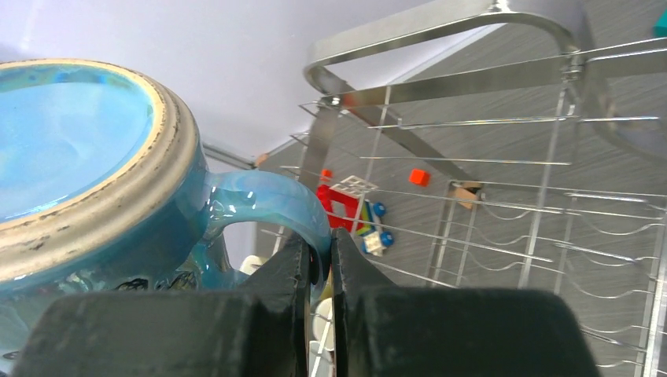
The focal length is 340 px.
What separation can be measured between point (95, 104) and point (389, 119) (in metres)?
0.270

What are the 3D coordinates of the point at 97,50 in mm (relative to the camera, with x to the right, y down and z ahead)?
(-477, -292, 690)

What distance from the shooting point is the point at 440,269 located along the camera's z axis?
0.573 meters

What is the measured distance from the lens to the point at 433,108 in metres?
0.676

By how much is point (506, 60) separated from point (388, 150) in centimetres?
27.2

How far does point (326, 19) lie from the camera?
640mm

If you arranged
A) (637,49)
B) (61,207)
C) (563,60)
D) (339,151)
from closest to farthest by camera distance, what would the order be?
(61,207) → (637,49) → (563,60) → (339,151)

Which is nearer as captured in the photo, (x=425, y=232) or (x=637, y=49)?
(x=637, y=49)

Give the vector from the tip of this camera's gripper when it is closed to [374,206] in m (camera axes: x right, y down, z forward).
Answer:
(0.094, 0.009, 0.532)

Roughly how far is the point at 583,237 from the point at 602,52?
372 millimetres

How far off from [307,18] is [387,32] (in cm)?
48.6

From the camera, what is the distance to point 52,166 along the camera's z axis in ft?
0.269

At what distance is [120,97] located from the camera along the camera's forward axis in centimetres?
9.9

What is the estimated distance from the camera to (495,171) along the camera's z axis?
0.560m

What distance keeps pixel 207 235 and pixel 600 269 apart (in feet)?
1.692

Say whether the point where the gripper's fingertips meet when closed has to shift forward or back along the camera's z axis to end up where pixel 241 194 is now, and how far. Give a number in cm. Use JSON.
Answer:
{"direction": "back", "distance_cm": 4.9}

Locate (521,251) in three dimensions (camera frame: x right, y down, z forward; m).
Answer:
(0.285, 0.088, 0.502)

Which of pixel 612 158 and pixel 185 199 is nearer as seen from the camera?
pixel 185 199

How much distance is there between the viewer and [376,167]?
73.8cm

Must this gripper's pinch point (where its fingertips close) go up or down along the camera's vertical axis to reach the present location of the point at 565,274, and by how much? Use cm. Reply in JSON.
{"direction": "down", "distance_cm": 9.3}

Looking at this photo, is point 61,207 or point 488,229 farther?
point 488,229

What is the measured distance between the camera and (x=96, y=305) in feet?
0.107

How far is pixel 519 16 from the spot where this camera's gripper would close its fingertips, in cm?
14.6

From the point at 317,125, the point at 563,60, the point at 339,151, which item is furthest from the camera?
the point at 339,151

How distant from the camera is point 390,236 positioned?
25.63 inches

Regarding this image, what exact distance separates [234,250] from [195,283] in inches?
37.65

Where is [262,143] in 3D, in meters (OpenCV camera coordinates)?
(-0.201, -0.148, 1.020)
